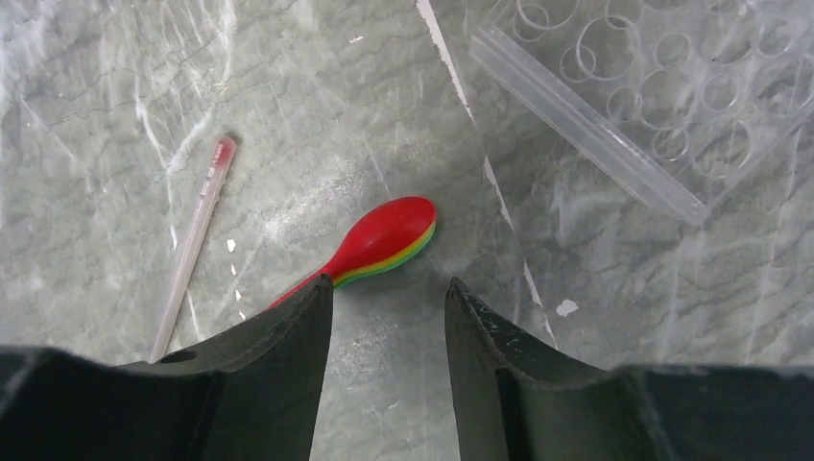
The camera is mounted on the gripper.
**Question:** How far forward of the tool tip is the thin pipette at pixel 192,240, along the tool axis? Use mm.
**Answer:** around 17 mm

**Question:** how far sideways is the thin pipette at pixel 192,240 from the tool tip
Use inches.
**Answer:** left: 3.0 in

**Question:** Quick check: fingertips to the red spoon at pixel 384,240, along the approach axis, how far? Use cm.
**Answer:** around 0.7 cm

